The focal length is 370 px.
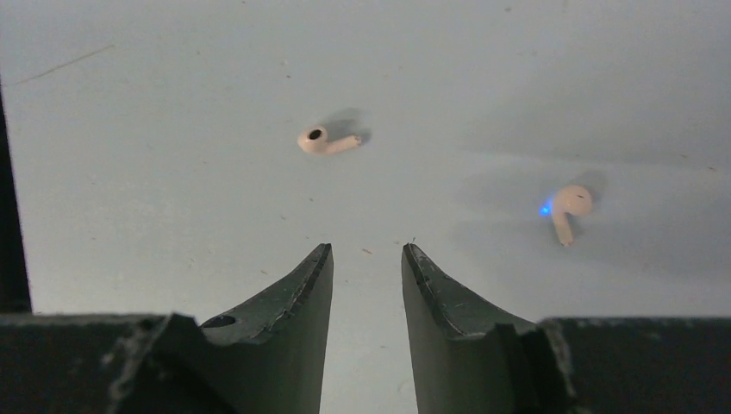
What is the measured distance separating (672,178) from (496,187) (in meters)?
0.09

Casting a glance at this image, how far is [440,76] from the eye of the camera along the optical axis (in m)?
0.19

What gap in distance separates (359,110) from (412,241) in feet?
0.25

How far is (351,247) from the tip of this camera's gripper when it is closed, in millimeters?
60

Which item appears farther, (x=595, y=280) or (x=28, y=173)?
(x=28, y=173)

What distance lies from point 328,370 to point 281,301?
6.19 inches

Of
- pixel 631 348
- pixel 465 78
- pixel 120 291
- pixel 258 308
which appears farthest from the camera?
pixel 120 291

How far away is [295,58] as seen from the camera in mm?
193

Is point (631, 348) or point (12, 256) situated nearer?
point (631, 348)

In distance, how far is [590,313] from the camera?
0.20m

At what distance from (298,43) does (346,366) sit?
0.605 feet

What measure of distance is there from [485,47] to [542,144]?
56 millimetres

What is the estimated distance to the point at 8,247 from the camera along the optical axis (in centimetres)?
23.6

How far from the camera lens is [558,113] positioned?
0.18 m

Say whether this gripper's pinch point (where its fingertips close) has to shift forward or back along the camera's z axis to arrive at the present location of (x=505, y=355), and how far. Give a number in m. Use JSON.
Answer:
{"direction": "back", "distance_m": 0.106}

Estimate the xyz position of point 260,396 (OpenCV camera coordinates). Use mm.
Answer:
(-17, 29, 57)

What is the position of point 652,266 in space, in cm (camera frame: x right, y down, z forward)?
(14.9, 3.1, 19.3)

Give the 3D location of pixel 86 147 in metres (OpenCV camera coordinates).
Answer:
(-0.166, -0.036, 0.216)

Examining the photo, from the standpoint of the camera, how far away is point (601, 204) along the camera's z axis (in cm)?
19.0

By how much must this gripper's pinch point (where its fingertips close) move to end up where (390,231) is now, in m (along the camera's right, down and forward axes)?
(0.012, -0.004, 0.055)

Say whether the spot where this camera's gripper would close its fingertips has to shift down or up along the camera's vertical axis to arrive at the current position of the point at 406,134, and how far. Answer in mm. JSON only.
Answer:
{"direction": "up", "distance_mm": 56}

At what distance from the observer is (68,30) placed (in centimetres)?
20.4

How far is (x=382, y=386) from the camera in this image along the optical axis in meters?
0.22

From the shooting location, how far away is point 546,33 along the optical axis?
0.584 ft

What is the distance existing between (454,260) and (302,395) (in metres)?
0.14

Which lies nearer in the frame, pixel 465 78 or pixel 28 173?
pixel 465 78

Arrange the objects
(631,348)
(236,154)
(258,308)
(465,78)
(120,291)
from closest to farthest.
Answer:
(631,348)
(258,308)
(465,78)
(236,154)
(120,291)
